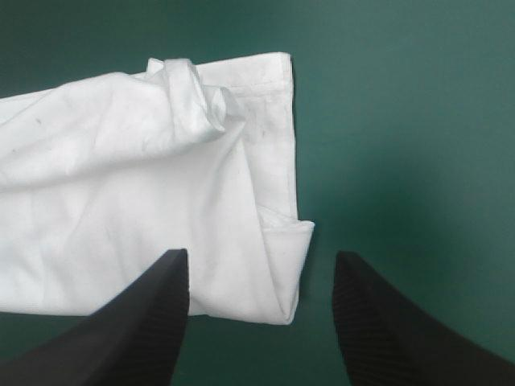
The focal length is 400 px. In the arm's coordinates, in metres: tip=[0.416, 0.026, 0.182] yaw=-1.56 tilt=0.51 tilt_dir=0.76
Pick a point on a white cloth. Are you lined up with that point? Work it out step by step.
White cloth: at (206, 173)
Going straight down, the gripper lands at: (323, 234)
Offset right in the picture ≈ -0.072 m
Offset up in the picture ≈ 0.032 m
Picture right, in the arm's axes = (cos(yaw), sin(yaw)) = (cos(-1.56), sin(-1.56)) = (0.011, -1.000)
Picture up, in the arm's axes = (-sin(yaw), cos(yaw)) = (1.000, 0.011)
Move = offset right × picture right + offset up × picture up = -0.072 × (0.011, -1.000) + 0.032 × (1.000, 0.011) = (0.031, 0.072) m
New position = tip + move = (0.416, 0.026) + (0.031, 0.072) = (0.447, 0.098) m
Distance to move = √(0.031² + 0.072²) = 0.078 m
Lined up (within 0.02 m)? 0.078 ≥ 0.02, so no
